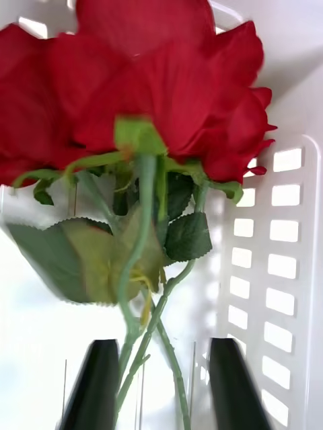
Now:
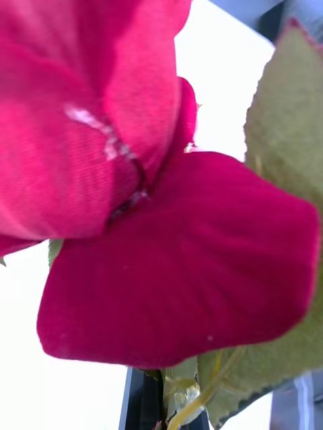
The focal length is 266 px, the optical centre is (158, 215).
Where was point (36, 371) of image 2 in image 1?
[25, 358]
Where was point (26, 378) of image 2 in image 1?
[13, 365]
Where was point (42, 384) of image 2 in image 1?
[33, 375]
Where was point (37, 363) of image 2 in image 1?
[27, 347]
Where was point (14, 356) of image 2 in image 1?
out of view
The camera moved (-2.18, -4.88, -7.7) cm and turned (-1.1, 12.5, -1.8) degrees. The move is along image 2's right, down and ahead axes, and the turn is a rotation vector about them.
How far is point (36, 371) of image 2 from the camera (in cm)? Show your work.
Same point in image 1: (25, 358)
Lens distortion: small
Corrected for the turn = (25, 358) rotated by (1.1, -12.5, 1.8) degrees = (-61, 367)
Disparity in x = -61 - 36 = -97 px
Pixels from centre = -61 - 158 = -219 px
Depth = (focal length × move right - pixels from centre × move ahead) / disparity = (266 × (-2.18) - (-219) × (-7.7)) / (-97) = (-579.88 - 1686.3) / (-97) = -2266.18 / (-97) = 23.4 cm
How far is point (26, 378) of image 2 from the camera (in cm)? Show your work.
Same point in image 1: (13, 365)
Lens distortion: small
Corrected for the turn = (13, 365) rotated by (1.1, -12.5, 1.8) degrees = (-77, 376)
Disparity in x = -77 - 26 = -103 px
Pixels from centre = -77 - 158 = -235 px
Depth = (focal length × move right - pixels from centre × move ahead) / disparity = (266 × (-2.18) - (-235) × (-7.7)) / (-103) = (-579.88 - 1809.5) / (-103) = -2389.38 / (-103) = 23.2 cm
